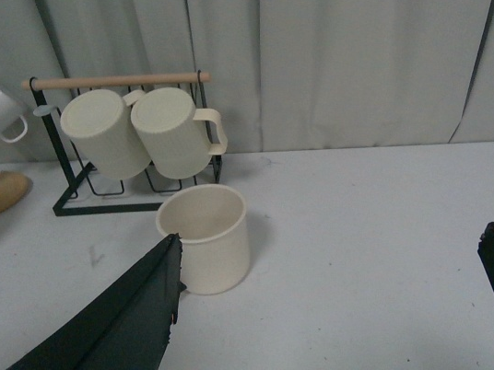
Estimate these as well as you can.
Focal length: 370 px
(1) How wide is the small white mug located at x=168, y=121 from the gripper's point of view in centimeters? Digits only.
Solution: 9.3
